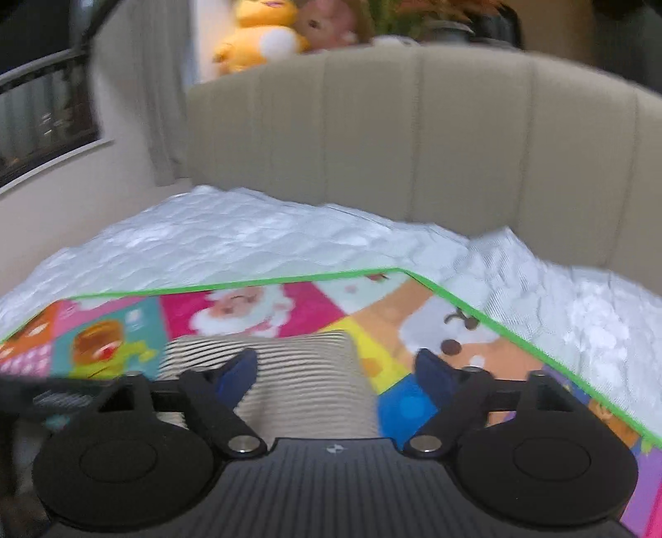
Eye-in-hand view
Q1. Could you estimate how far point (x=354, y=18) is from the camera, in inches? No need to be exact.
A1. 32 in

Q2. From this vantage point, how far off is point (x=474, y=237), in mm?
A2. 483 mm

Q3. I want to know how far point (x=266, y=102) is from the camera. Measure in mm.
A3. 596 mm

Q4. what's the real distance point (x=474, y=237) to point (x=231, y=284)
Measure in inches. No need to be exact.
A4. 15 in

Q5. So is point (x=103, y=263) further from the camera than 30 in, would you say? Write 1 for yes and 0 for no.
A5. 0

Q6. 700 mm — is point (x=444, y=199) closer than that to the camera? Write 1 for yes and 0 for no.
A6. 1

